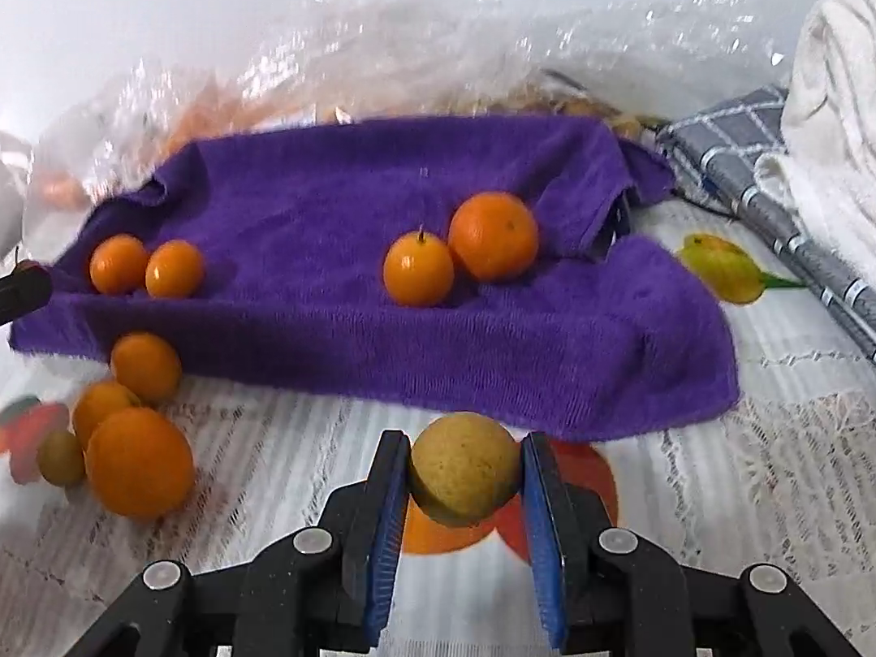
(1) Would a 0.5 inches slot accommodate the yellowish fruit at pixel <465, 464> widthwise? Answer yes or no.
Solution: No.
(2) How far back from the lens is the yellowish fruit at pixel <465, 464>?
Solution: 4.0 inches.
